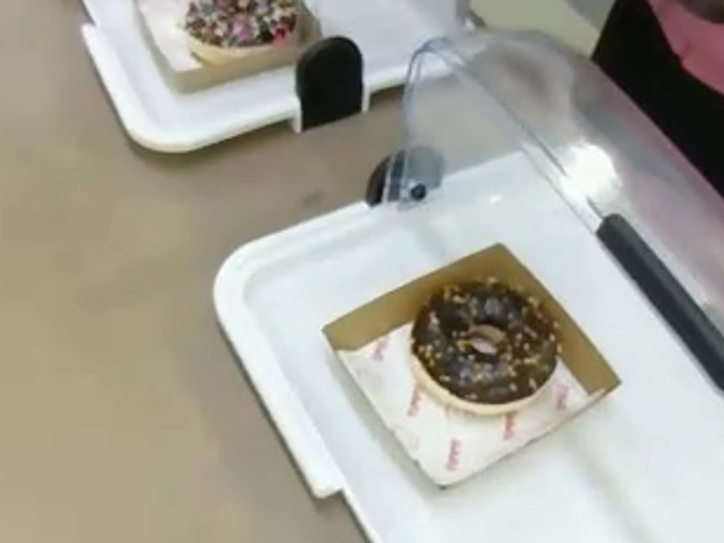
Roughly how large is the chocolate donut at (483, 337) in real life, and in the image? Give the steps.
Physical size ≈ 9.2 cm
Edges: (416, 317), (552, 377)
Size in the image = √((552 - 416)² + (377 - 317)²) = 149 px
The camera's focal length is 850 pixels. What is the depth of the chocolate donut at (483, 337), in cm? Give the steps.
Distance = focal length × physical size / size in the image = 850 × 9.2 / 149 = 52.5 cm
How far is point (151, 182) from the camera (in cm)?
60.4
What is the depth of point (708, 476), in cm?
52.7
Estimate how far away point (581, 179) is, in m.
0.38
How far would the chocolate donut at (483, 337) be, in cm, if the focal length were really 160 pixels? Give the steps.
Distance = focal length × physical size / size in the image = 160 × 9.2 / 149 = 9.9 cm
